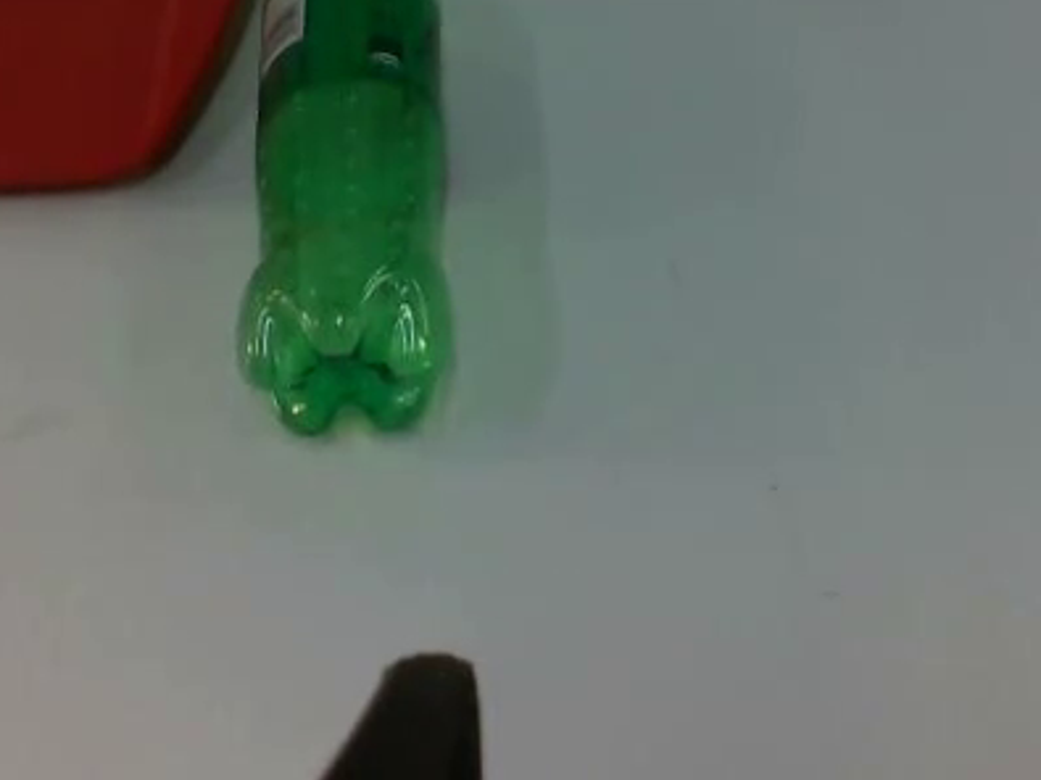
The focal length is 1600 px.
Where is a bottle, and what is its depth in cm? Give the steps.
Pixel: (349, 306)
Edges: (256, 144), (444, 144)
Size in the image = 444 - 256 = 188 px
True size ≈ 5.8 cm
Distance from the camera = focal length · true size / size in the image = 1600 · 5.8 / 188 = 49.4 cm
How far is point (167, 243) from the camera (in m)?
0.534
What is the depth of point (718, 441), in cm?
47.4
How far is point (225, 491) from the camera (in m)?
0.470
